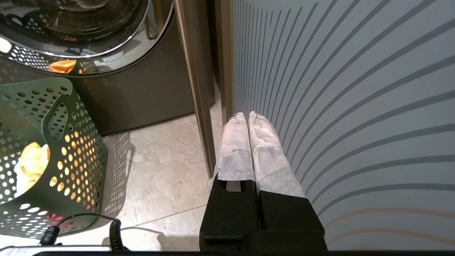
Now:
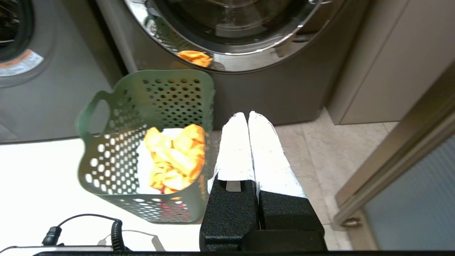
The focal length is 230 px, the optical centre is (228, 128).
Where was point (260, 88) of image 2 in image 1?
[135, 85]
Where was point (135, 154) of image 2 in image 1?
[12, 173]
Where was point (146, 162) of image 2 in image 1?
[24, 179]
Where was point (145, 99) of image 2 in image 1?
[14, 115]
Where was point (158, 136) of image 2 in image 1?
[35, 150]
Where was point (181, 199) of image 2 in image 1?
[32, 205]
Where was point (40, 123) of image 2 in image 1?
out of view
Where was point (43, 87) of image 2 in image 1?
out of view
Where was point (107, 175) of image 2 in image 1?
out of view
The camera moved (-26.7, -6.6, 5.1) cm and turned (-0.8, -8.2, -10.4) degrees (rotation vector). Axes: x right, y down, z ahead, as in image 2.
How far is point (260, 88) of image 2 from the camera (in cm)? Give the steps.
Same point in image 1: (135, 85)
Lens distortion: small
With the camera's turn undone = (135, 85) rotated by (0.8, 8.2, 10.4) degrees = (180, 71)
Disparity in x = 180 - 260 = -80 px
Pixels from centre = 180 - 228 = -48 px
Depth = (focal length × move right - pixels from centre × move ahead) / disparity = (230 × (-26.7) - (-48) × 5.1) / (-80) = (-6141 - (-244.8)) / (-80) = -5896.2 / (-80) = 73.7 cm
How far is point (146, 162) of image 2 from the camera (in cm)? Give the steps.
Same point in image 1: (24, 179)
Lens distortion: small
With the camera's turn undone = (24, 179) rotated by (0.8, 8.2, 10.4) degrees = (72, 140)
Disparity in x = 72 - 146 = -74 px
Pixels from centre = 72 - 228 = -156 px
Depth = (focal length × move right - pixels from centre × move ahead) / disparity = (230 × (-26.7) - (-156) × 5.1) / (-74) = (-6141 - (-795.6)) / (-74) = -5345.4 / (-74) = 72.2 cm
